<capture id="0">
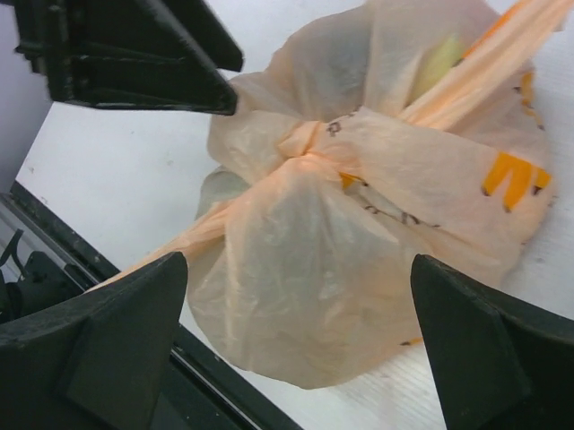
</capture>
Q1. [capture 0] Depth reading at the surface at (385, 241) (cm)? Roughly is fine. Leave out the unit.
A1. 20

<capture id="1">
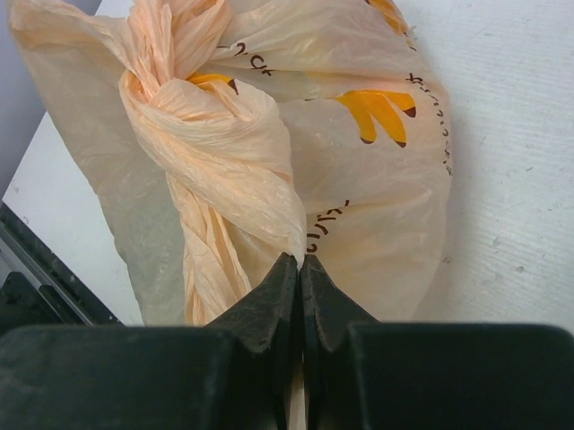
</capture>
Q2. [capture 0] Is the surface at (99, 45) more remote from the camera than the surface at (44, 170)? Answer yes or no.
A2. No

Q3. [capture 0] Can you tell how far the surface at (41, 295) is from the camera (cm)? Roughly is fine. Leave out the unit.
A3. 45

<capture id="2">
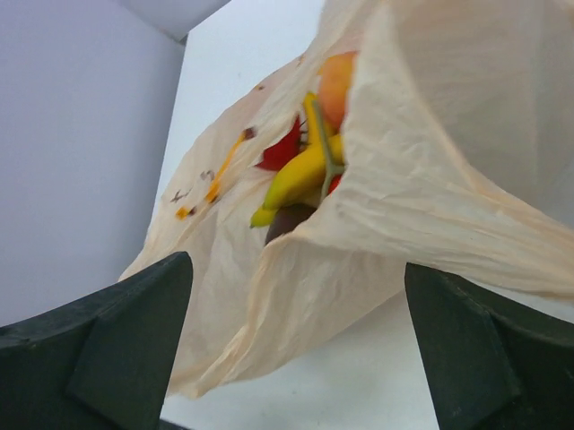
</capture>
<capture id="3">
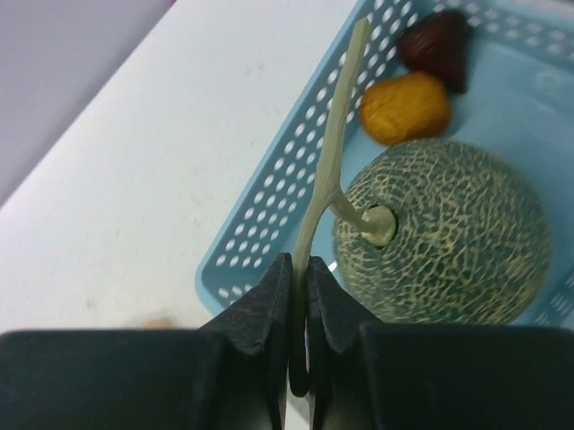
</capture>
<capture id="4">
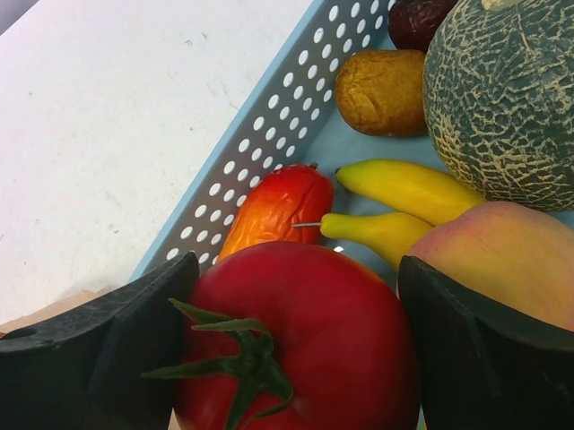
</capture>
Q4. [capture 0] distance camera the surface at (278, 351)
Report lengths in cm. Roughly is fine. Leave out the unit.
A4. 22

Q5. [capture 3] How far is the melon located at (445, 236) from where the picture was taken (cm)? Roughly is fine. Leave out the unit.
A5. 18

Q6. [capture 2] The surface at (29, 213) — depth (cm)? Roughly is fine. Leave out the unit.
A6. 61

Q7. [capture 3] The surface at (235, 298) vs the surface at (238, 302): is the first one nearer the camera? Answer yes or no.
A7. No

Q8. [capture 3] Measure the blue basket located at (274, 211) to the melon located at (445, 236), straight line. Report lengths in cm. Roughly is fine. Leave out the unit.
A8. 16

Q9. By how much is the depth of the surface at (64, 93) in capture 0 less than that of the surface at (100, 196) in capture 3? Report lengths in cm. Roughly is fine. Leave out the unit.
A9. 35

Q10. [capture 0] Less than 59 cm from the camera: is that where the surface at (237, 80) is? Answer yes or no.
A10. Yes

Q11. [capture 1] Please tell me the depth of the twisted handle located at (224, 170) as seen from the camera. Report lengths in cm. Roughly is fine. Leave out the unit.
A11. 15

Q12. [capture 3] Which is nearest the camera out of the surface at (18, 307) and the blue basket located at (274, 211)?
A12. blue basket located at (274, 211)

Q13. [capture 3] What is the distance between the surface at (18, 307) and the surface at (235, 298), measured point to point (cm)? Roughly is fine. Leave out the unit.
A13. 48

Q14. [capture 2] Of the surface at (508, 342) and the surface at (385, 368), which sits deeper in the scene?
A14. surface at (385, 368)

